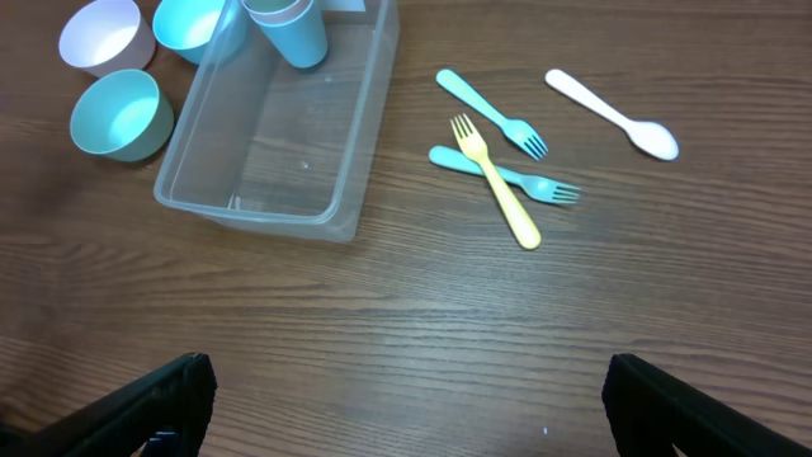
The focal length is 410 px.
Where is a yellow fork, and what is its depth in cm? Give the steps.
Pixel: (494, 182)
Edges: (455, 117), (535, 248)
Size in the image = sqrt((535 - 455)^2 + (248 - 117)^2) = 153 px
Actual size ≈ 16.7 cm
Depth = focal length * actual size / size in the image = 410 * 16.7 / 153 = 44.8 cm
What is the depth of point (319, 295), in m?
0.428
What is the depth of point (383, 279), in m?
0.422
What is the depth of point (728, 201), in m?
0.387
